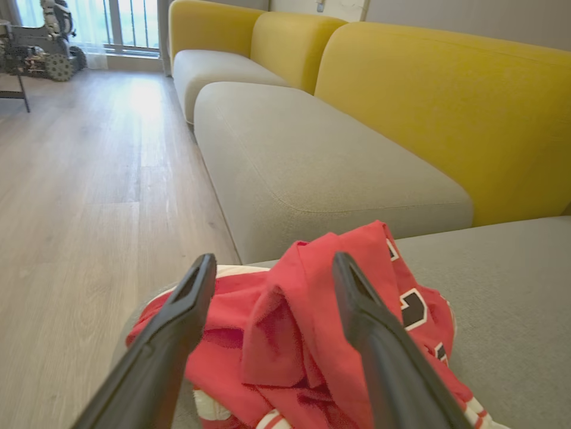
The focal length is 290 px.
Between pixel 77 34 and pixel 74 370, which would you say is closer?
pixel 74 370

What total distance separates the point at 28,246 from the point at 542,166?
1374 millimetres

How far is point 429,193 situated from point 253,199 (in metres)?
0.404

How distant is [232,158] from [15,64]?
2772mm

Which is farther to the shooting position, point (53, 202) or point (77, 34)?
point (77, 34)

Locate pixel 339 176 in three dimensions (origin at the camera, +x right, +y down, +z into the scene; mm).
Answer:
(121, -86, 668)

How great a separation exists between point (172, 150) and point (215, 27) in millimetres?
1380

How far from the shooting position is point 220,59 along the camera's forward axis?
184.7cm

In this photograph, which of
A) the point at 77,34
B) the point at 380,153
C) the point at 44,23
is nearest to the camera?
the point at 380,153

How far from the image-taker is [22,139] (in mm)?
1371

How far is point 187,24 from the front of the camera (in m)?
2.216

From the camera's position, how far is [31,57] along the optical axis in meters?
2.238

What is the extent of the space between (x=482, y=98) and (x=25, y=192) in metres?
1.508

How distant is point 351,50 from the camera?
1237 mm

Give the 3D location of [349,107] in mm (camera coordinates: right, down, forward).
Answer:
(269, -453, 1256)

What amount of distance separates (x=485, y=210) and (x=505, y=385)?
1.902 ft

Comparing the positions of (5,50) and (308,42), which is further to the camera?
(5,50)

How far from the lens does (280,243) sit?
0.565 m

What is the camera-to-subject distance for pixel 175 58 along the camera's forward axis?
2190 mm

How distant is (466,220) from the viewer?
735 mm

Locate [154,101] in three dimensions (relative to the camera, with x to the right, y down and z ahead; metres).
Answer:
(-0.983, -0.849, 2.149)

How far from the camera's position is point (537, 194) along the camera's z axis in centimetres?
72.4

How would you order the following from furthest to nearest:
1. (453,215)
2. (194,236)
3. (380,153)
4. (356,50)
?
1. (356,50)
2. (194,236)
3. (380,153)
4. (453,215)
